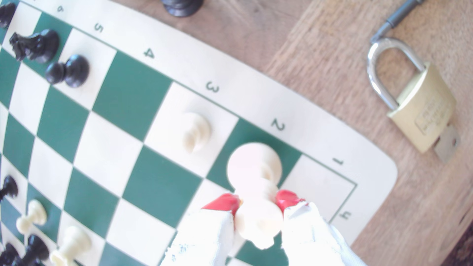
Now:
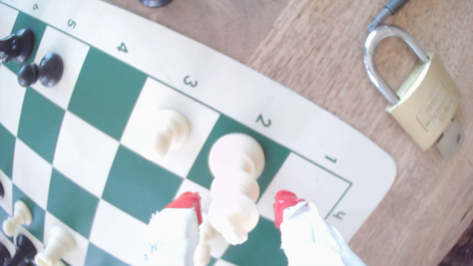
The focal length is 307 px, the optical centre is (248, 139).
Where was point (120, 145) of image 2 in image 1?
[144, 145]
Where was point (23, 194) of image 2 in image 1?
[38, 193]
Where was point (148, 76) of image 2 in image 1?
[173, 81]
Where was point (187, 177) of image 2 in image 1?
[206, 177]
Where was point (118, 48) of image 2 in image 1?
[145, 53]
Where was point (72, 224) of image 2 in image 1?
[89, 224]
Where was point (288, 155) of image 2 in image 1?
[299, 157]
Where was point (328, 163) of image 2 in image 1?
[335, 165]
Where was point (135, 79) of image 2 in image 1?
[160, 83]
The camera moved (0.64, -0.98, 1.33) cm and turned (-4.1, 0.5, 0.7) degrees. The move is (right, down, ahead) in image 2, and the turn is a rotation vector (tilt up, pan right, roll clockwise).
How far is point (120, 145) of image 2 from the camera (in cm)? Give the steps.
Match in image 1: (144, 145)
Lens distortion: too large to triangulate
Estimated depth ≈ 13.7 cm
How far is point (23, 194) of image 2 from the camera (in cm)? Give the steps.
Match in image 1: (38, 193)
Lens distortion: too large to triangulate
Estimated depth ≈ 14.4 cm
